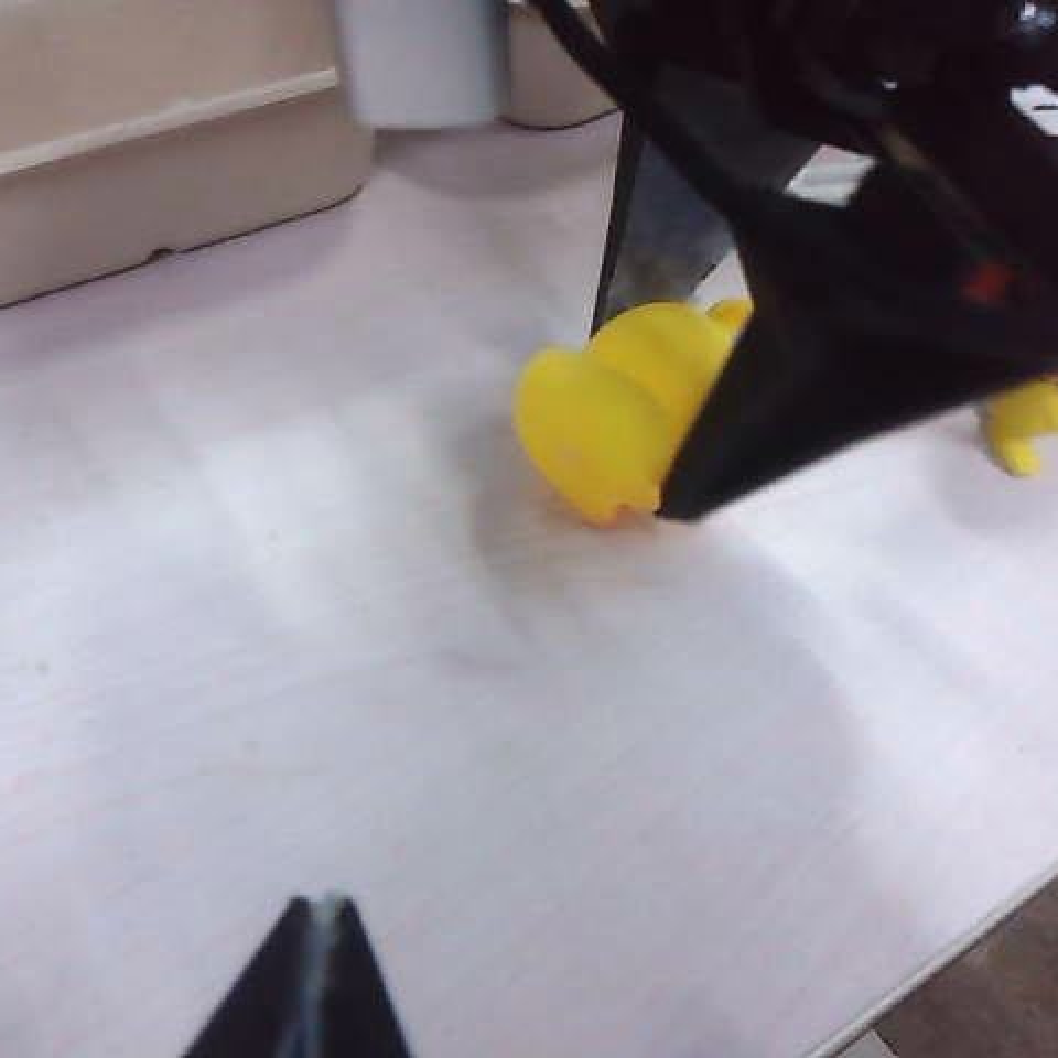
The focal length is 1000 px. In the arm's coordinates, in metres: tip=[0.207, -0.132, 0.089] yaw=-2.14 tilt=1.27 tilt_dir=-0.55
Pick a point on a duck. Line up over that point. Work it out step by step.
Duck: at (600, 419)
Spot straight below the gripper: below the picture
Error right in the picture ≈ 0.041 m
Error up in the picture ≈ 0.118 m
Picture right, in the arm's axes = (cos(yaw), sin(yaw)) = (cos(-2.14), sin(-2.14)) = (-0.539, -0.842)
Picture up, in the arm's axes = (-sin(yaw), cos(yaw)) = (0.842, -0.539)
Move = error right × picture right + error up × picture up = 0.041 × (-0.539, -0.842) + 0.118 × (0.842, -0.539) = (0.077, -0.098) m
New position = tip + move = (0.207, -0.132) + (0.077, -0.098) = (0.284, -0.230) m
Distance to move = √(0.077² + (-0.098)²) = 0.125 m
Already lined up (within 0.02 m)? 0.125 ≥ 0.02, so no
